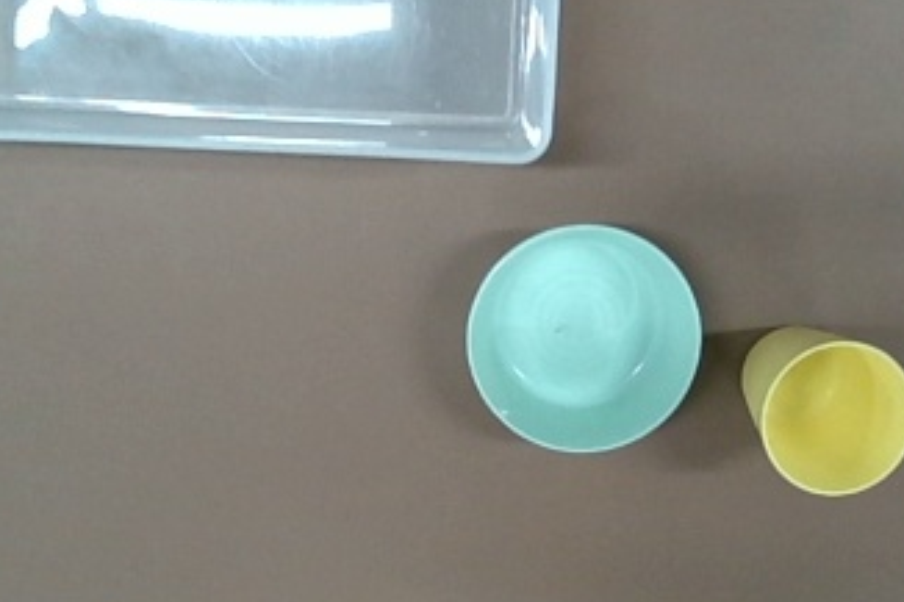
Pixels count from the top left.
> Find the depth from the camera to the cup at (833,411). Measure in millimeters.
570 millimeters
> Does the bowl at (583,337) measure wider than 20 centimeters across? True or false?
false
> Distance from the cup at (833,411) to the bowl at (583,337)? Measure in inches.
5.5 inches
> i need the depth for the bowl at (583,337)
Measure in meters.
0.593 meters
